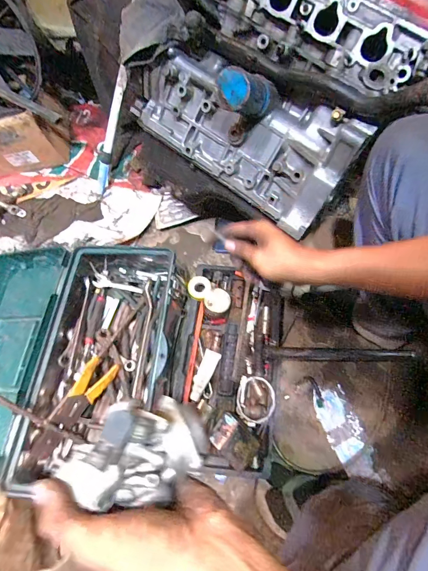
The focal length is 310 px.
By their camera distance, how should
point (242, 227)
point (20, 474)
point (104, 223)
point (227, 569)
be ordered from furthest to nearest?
1. point (104, 223)
2. point (20, 474)
3. point (242, 227)
4. point (227, 569)

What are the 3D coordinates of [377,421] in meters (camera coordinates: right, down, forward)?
(0.349, 0.284, 0.657)

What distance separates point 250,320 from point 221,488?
1.090 ft

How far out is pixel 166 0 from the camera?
511mm

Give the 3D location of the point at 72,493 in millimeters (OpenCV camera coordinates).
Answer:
(-97, 145, 258)

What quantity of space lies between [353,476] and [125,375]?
0.499 meters

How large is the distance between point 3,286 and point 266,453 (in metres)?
0.710

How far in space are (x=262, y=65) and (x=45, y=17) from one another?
70.2 centimetres

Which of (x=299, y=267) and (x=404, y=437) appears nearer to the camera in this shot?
(x=299, y=267)

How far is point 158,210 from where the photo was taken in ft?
2.859

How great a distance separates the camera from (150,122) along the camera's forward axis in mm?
665

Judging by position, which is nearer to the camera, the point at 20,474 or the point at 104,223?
the point at 20,474

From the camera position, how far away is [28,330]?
75.7 centimetres

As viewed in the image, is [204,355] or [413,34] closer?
[413,34]

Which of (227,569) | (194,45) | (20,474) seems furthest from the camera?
(20,474)

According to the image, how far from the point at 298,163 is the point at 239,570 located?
0.531 m

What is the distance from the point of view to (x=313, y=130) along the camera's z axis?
1.742 feet

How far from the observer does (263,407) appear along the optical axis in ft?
2.251

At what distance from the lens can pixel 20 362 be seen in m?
0.733

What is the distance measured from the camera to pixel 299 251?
1.277 ft

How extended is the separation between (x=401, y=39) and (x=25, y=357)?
0.913 m

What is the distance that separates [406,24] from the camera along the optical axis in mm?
413

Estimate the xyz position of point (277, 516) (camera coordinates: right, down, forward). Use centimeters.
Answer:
(12.5, 42.3, 62.1)
